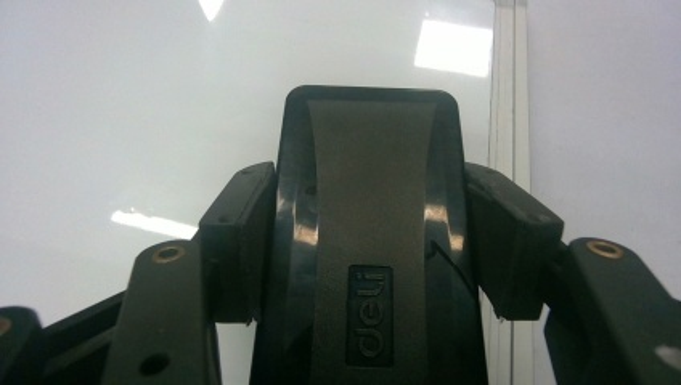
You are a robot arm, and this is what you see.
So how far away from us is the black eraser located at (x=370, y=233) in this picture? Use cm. about 8.2 cm
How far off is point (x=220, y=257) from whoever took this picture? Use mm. about 70 mm
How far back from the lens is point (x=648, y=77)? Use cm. about 19.3 cm
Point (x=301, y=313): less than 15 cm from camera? yes
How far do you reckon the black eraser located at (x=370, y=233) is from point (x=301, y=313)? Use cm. about 2.4 cm
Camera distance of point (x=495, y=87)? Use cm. about 17.6 cm
